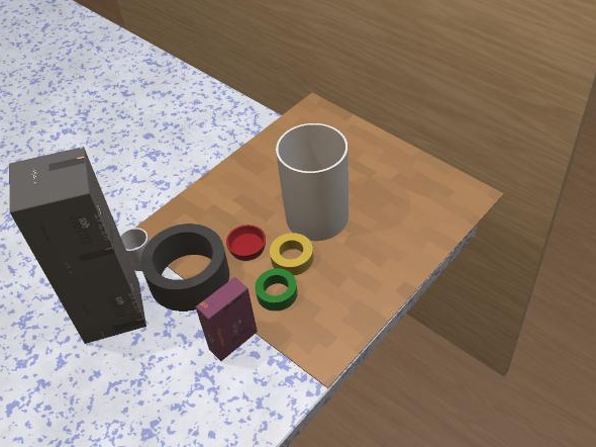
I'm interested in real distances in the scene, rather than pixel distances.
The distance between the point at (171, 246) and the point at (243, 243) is 4 inches.
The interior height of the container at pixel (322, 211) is 5 inches.
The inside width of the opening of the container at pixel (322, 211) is 3 inches.
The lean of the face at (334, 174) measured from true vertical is 0 deg.
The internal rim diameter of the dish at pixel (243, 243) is 2 inches.
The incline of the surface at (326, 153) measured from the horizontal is 90 deg.
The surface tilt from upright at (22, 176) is 90 deg.
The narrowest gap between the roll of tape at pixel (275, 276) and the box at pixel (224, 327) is 1 inch.
